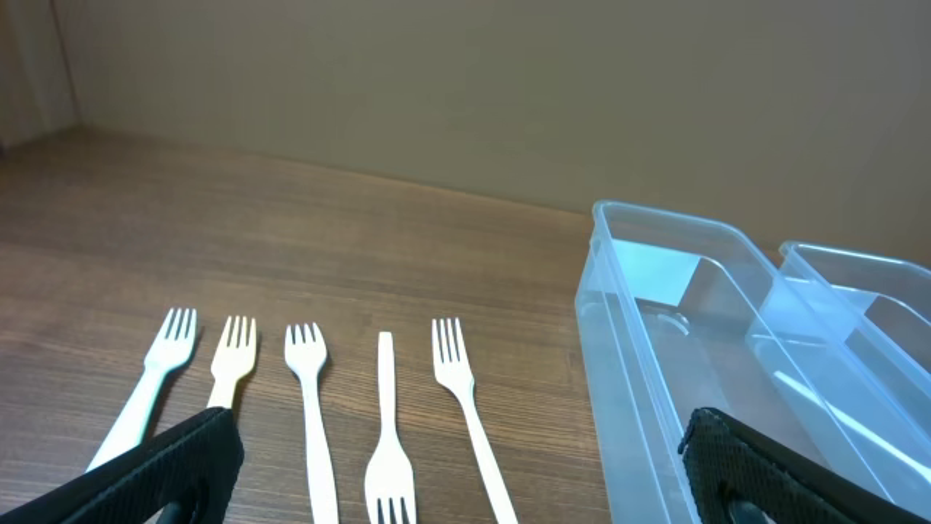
<question>lateral offset of the white plastic fork at pixel 172,347 from the gripper fingers, in inches? Just the number. Positive means right.</question>
<answer>-7.8</answer>
<question>Camera distance of the white plastic fork at pixel 172,347, in inches? Just the number.</question>
<answer>12.5</answer>
